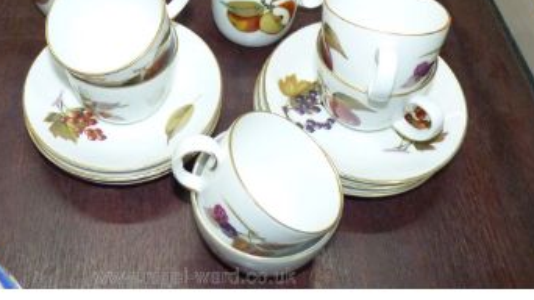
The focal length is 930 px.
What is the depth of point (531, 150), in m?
0.762
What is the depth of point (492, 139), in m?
0.770
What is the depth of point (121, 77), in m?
0.691
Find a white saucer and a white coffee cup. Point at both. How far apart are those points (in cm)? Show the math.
White saucer: at (364, 146), depth: about 73.2 cm
White coffee cup: at (266, 180), depth: about 68.8 cm
Offset in the image plane: about 8.3 cm
Depth offset = 73.2 - 68.8 = 4.4 cm
Distance = sqrt(offset in the image plane^2 + depth offset^2) = sqrt(8.3^2 + 4.4^2) = 9.4 cm
